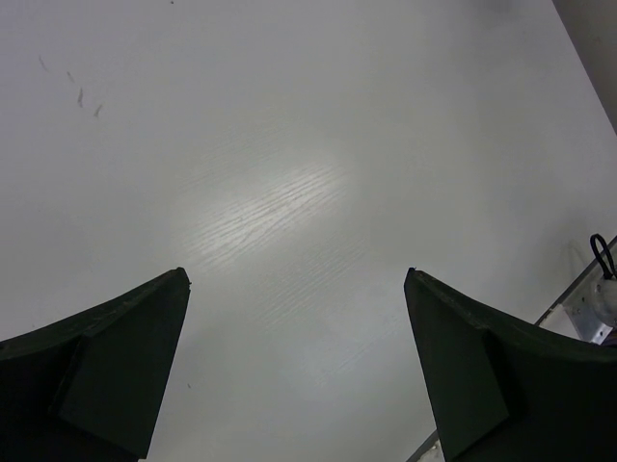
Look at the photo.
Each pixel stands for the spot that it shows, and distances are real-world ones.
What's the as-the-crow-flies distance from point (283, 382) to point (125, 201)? 23 cm
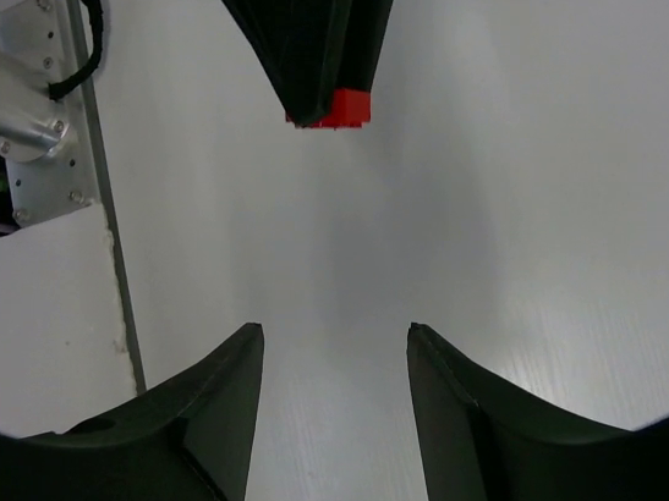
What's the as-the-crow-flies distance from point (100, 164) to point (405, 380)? 31 cm
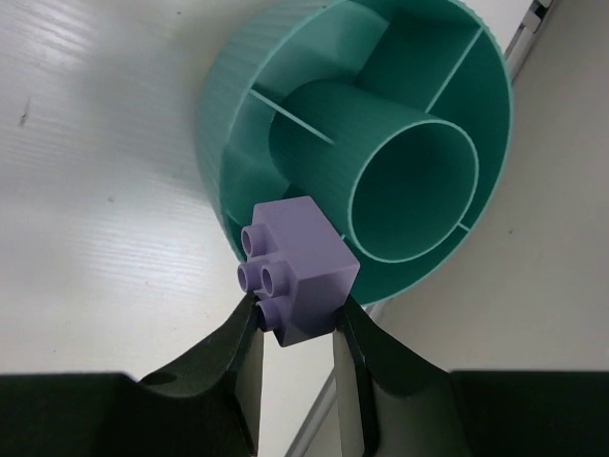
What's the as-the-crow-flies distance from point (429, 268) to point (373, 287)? 3 cm
